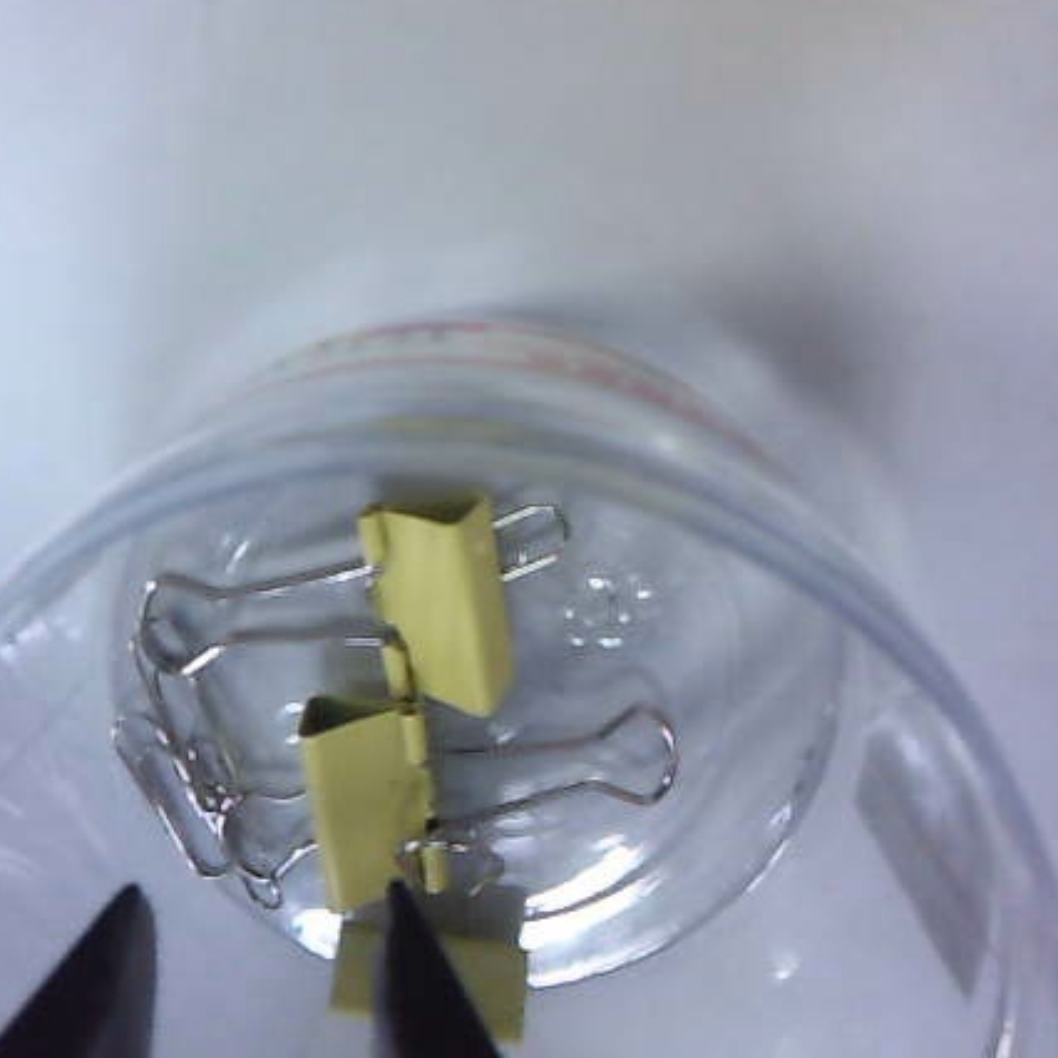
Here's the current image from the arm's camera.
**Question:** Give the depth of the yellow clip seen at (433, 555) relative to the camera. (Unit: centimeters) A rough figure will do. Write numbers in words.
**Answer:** Fourteen centimetres.

